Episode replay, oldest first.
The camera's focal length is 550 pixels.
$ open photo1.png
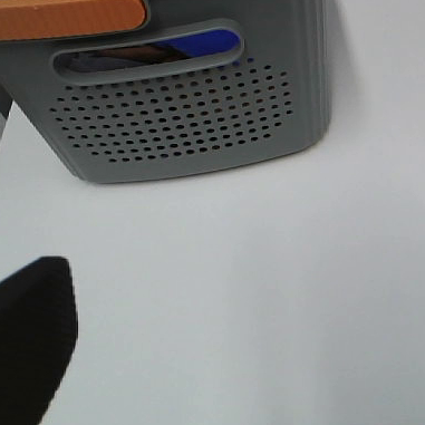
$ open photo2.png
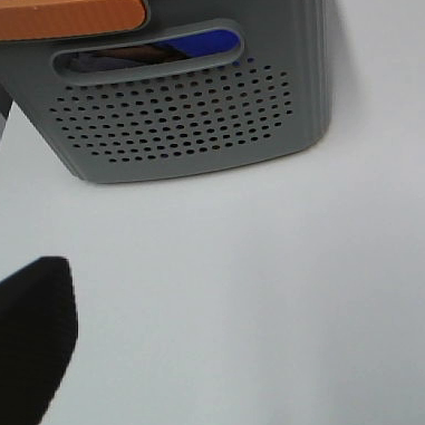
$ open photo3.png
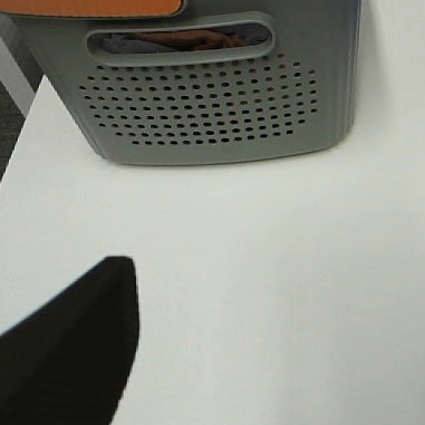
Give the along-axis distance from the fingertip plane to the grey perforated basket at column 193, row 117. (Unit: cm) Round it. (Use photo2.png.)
around 28 cm
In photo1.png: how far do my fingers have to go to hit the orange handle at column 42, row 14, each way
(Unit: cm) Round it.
14 cm to the left; 3 cm up; 22 cm forward
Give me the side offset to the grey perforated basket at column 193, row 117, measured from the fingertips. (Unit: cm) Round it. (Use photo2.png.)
7 cm to the left
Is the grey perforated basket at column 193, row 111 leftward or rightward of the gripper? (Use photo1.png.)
left
